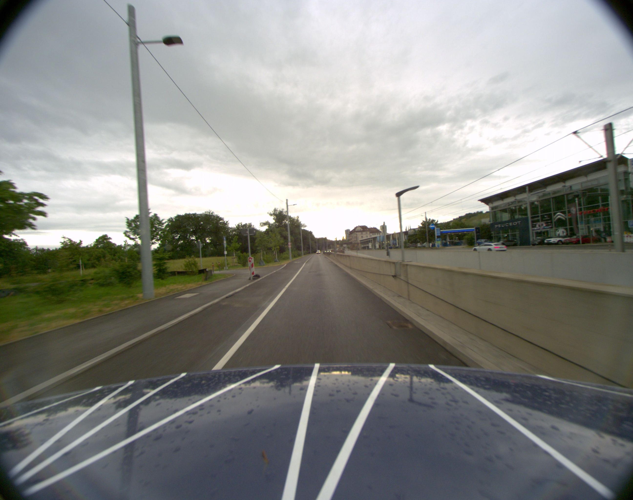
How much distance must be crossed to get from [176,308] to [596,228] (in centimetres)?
5572

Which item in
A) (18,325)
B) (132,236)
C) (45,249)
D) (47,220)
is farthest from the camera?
(45,249)

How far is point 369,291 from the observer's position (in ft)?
26.9

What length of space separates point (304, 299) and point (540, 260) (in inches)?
507

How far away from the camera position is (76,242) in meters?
27.0

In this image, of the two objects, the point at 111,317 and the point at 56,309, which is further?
the point at 56,309

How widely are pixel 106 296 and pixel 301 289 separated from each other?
824cm

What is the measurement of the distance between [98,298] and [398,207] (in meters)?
12.1

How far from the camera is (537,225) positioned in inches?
1720

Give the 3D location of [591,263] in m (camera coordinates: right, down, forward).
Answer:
(11.71, 0.49, 9.52)

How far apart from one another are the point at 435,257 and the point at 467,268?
4.80 m

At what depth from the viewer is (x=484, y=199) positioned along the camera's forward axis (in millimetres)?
53915

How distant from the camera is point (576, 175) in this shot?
36.6 meters

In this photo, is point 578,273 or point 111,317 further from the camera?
point 578,273

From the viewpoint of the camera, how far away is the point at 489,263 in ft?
49.7

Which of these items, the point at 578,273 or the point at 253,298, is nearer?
the point at 253,298

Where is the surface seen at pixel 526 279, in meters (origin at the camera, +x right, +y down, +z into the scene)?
(11.80, 1.53, 12.54)

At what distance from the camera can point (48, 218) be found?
30.8ft

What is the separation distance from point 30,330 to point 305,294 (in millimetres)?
7169

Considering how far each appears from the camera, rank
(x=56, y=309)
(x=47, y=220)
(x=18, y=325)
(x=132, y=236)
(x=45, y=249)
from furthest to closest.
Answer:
1. (x=45, y=249)
2. (x=132, y=236)
3. (x=47, y=220)
4. (x=56, y=309)
5. (x=18, y=325)

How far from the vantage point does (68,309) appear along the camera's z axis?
753 centimetres

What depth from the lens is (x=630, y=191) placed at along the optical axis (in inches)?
795

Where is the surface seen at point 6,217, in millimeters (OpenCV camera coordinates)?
(-11862, -1318, 8487)
